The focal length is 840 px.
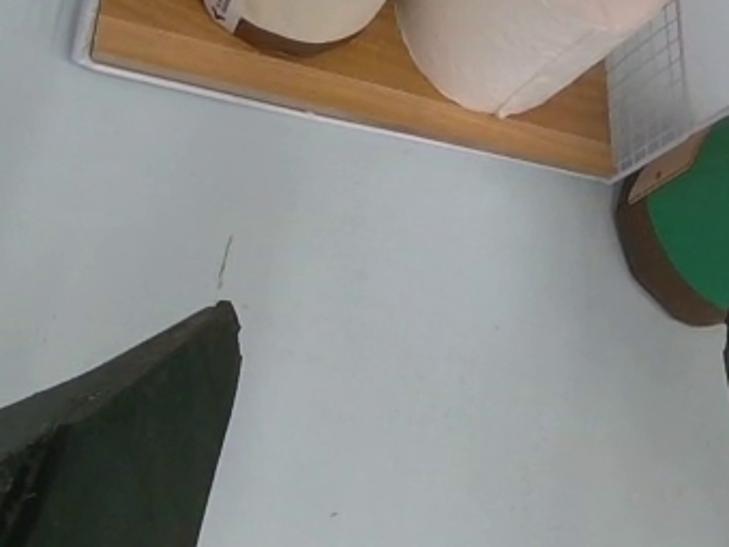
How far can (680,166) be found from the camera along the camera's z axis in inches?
17.48

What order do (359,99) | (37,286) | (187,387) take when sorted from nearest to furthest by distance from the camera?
(187,387), (37,286), (359,99)

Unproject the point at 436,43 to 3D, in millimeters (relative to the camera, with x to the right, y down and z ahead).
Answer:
(37, -120, 430)

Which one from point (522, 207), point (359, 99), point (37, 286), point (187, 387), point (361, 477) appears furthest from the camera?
point (522, 207)

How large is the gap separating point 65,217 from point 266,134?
0.101 meters

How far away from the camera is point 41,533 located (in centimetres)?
9.1

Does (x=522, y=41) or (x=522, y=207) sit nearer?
(x=522, y=41)

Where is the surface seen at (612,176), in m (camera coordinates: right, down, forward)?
(0.149, -0.058, 0.488)

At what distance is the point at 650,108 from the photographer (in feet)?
1.624

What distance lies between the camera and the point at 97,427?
103mm

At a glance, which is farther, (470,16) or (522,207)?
(522,207)

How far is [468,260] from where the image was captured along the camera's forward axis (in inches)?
17.66

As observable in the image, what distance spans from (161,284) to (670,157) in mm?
279

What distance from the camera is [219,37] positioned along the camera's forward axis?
1.353 feet

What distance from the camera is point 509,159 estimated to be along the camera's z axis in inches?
18.76

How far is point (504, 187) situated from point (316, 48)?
0.132 m

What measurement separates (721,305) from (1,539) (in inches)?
17.50

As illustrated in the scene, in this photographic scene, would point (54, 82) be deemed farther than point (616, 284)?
No

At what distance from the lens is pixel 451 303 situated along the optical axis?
43.8 cm

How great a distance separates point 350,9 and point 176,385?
294 millimetres

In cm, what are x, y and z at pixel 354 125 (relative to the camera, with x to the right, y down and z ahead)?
(-0.4, -7.8, 44.2)

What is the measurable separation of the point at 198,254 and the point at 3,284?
7.9cm

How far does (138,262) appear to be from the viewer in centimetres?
38.5
